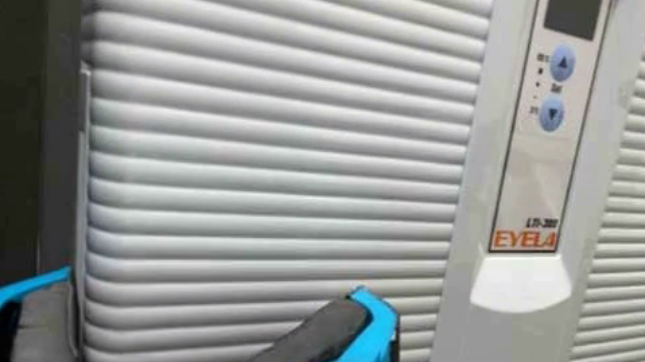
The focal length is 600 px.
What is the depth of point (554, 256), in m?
0.247
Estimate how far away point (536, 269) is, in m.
0.243
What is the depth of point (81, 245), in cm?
16.1
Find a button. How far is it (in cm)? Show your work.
Pixel: (563, 61)
Opposite edges: (562, 45), (562, 80)
Size in the image = 80 - 45 = 35 px
True size ≈ 1.2 cm
Distance = focal length · true size / size in the image = 600 · 1.2 / 35 = 20.6 cm
